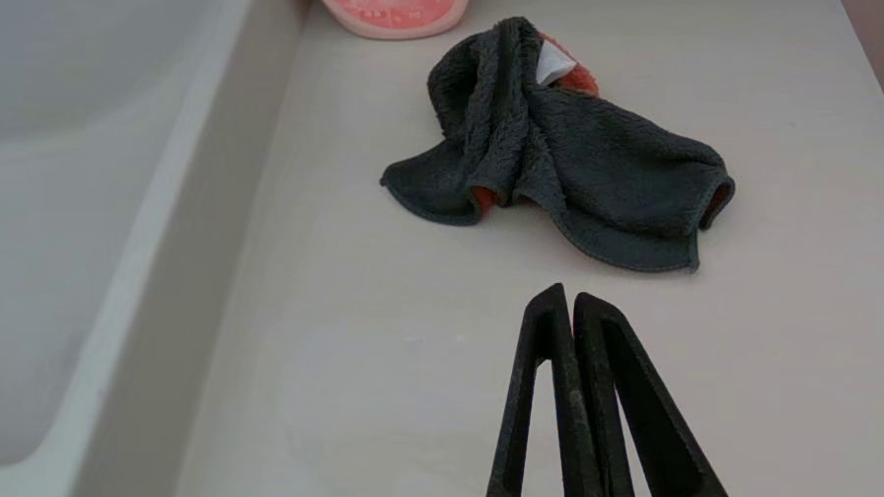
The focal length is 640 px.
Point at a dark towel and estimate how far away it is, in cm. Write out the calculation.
Position in the image: (630, 186)
Edge pixels: (430, 97), (704, 228)
Apparent size = √((704 - 430)² + (228 - 97)²) = 304 px
True size ≈ 16.6 cm
Depth = focal length × true size / apparent size = 640 × 16.6 / 304 = 34.9 cm
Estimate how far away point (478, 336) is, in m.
0.305
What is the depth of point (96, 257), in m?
0.367
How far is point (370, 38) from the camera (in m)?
0.408
